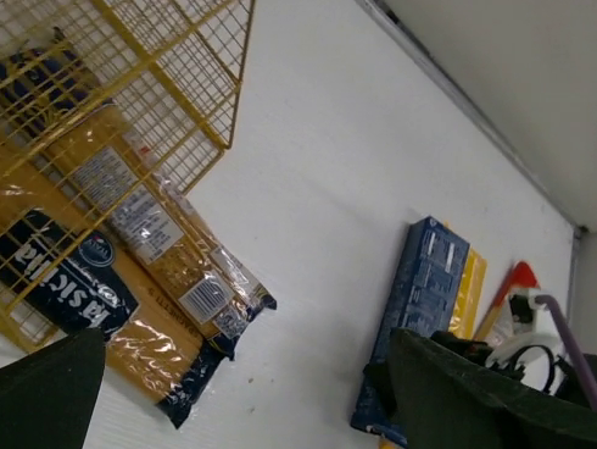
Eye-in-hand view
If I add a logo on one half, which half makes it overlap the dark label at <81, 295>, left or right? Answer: Left.
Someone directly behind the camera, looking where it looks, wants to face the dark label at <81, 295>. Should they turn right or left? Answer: Left.
